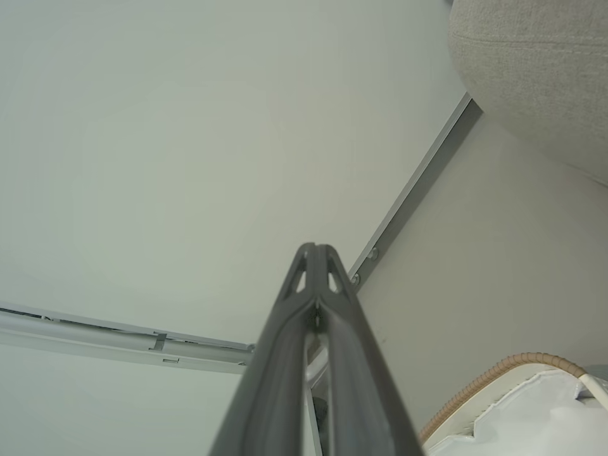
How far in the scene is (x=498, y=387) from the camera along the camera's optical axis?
34.8cm

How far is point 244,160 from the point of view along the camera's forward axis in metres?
0.625

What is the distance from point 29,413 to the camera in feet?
1.764

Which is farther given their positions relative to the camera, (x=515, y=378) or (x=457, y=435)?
(x=457, y=435)

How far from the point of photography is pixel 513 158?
1.835 ft

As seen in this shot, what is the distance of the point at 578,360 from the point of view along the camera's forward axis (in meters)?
0.389

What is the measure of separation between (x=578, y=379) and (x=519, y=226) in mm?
285

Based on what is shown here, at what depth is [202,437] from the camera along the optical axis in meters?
0.641

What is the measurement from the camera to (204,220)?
26.93 inches

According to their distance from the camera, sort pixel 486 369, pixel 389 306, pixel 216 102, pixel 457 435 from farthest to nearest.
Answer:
pixel 389 306 > pixel 216 102 > pixel 486 369 > pixel 457 435

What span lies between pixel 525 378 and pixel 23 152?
0.843 m

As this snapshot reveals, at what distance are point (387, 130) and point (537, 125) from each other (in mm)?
382

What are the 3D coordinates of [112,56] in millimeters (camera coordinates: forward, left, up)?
(498, 314, 282)

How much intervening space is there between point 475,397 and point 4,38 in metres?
0.839

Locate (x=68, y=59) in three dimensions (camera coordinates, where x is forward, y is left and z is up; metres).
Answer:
(0.489, 0.383, 0.274)

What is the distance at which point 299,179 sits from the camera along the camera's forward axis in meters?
0.664

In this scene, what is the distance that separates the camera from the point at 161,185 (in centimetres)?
62.8

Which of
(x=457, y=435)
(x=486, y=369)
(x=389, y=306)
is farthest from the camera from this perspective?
(x=389, y=306)

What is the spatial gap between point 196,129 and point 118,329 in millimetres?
578

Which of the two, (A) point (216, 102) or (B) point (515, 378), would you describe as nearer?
(B) point (515, 378)

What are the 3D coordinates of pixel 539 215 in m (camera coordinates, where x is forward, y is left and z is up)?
(0.487, -0.378, 0.020)

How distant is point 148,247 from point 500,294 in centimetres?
70.8
